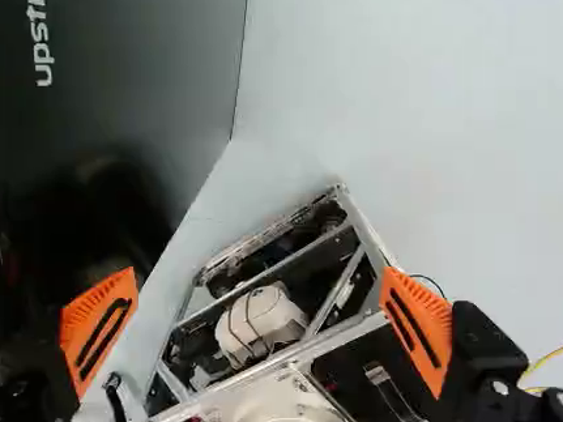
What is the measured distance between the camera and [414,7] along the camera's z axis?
75.3 centimetres

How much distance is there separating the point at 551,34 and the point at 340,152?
56.5 cm

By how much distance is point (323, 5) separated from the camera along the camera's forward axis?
2.442 ft

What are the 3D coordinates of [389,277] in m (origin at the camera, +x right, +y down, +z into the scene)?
(0.058, 0.036, 0.174)

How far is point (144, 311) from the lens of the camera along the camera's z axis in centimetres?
113.2

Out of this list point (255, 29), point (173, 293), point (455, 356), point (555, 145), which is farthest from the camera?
point (173, 293)

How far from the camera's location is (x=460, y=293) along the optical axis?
1094mm

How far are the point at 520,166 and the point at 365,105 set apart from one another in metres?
0.479

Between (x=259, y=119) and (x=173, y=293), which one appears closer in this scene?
(x=259, y=119)

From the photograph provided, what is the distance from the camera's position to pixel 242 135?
2.824 ft

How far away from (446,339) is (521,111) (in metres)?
0.973

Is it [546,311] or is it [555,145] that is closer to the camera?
[555,145]

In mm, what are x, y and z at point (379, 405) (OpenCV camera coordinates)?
(159, 319, 528)

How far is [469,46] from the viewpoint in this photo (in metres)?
0.792

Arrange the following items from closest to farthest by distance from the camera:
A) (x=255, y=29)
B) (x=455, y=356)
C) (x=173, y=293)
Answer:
(x=455, y=356)
(x=255, y=29)
(x=173, y=293)

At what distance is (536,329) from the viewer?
116.2cm

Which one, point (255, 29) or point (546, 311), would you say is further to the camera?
point (546, 311)

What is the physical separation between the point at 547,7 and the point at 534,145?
33.7 cm

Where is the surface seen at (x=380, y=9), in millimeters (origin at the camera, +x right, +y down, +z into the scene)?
(234, -478, 754)

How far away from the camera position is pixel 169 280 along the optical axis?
106.4 centimetres

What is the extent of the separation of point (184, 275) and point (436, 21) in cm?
101.0

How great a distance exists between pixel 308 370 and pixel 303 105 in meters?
0.633

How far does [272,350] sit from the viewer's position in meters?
0.589
